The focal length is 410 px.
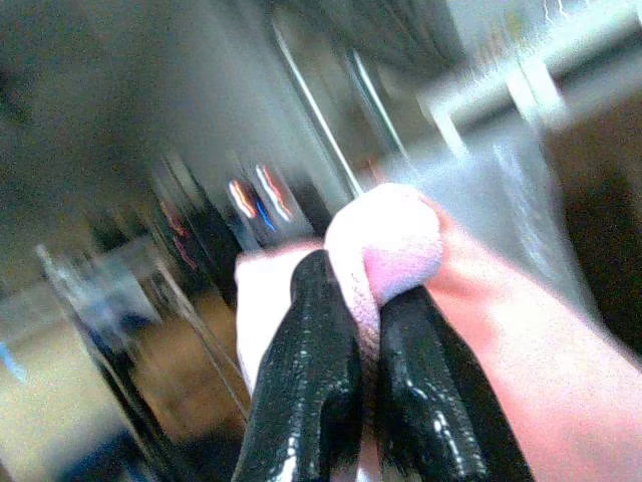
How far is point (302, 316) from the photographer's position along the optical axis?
6.6 cm

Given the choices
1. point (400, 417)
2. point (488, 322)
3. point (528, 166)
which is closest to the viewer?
point (400, 417)

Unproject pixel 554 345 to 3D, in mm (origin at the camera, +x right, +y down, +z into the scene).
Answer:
(65, 30, 112)

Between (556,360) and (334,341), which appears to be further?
(556,360)

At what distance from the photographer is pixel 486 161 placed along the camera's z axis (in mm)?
482

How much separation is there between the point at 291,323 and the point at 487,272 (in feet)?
0.26

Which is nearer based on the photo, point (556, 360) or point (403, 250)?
point (403, 250)

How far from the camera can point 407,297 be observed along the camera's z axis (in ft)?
0.24

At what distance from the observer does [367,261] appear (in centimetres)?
7.3

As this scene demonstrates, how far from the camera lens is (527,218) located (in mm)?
463

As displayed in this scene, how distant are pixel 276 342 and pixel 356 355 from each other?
0.01m

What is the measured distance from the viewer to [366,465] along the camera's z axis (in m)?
0.07

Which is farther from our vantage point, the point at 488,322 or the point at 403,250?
the point at 488,322

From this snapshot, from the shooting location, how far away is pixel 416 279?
0.238ft

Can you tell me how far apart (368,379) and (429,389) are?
0.01 meters

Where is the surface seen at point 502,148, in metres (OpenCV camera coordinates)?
(0.216, -0.107, 0.480)

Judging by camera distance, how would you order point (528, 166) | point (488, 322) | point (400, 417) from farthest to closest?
1. point (528, 166)
2. point (488, 322)
3. point (400, 417)

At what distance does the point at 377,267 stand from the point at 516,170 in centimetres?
46.3

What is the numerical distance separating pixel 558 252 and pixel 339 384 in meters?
0.49

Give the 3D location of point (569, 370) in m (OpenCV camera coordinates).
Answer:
(0.067, 0.036, 0.109)

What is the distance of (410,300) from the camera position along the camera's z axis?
0.234 feet

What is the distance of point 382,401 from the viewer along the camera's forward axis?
66 mm
